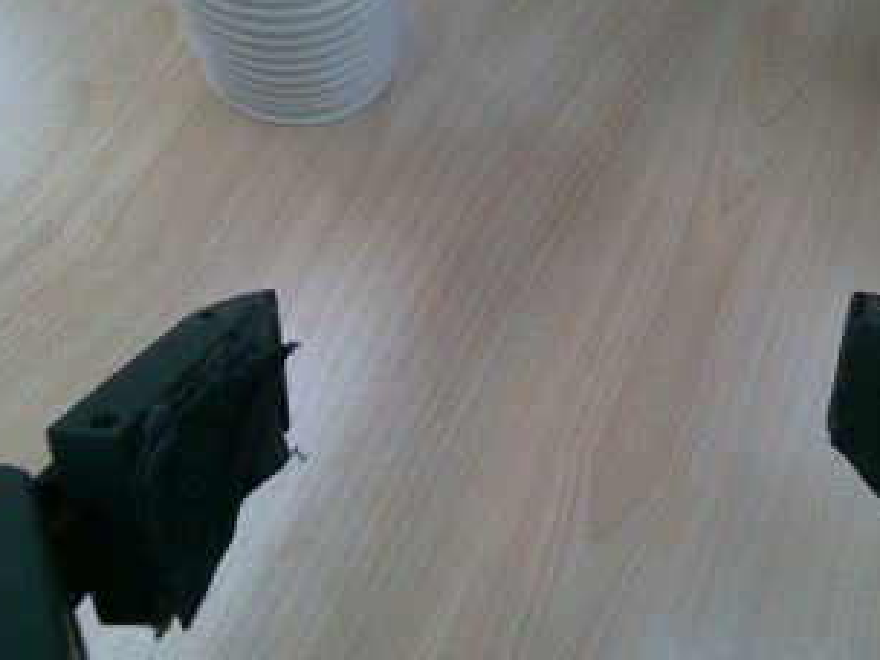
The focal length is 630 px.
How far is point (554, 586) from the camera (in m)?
0.178
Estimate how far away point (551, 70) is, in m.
0.246
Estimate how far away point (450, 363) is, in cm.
19.8
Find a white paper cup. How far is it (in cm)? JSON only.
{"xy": [293, 24], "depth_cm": 18.2}
